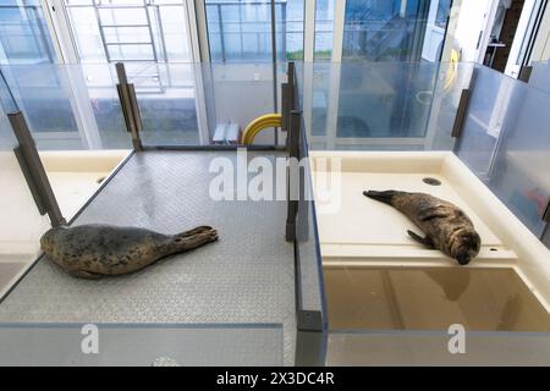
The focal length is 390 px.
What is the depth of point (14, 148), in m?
1.86
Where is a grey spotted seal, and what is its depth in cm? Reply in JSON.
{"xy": [116, 247], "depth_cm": 180.8}
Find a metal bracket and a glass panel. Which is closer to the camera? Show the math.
Metal bracket: at (291, 186), depth ≈ 188.1 cm
Glass panel: at (202, 102), depth ≈ 351.6 cm
Compare the depths: 188.1 < 351.6
Closer: metal bracket
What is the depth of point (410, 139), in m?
3.56
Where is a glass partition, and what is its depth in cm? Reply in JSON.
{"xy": [381, 104], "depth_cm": 356.7}
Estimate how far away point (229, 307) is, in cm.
167.3
